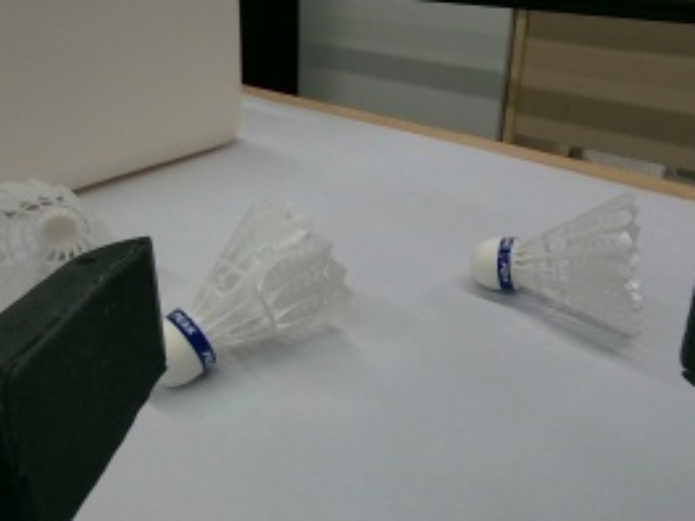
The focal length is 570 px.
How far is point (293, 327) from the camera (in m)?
0.23
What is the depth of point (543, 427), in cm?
20.2
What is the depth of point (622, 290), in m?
0.23
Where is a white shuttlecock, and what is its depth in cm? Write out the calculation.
Location: (575, 264)
Edges: (472, 270), (635, 264)
Size in the image = √((635 - 472)² + (270 - 264)²) = 163 px
Real size ≈ 7.6 cm
Distance = focal length · real size / size in the image = 570 · 7.6 / 163 = 26.6 cm
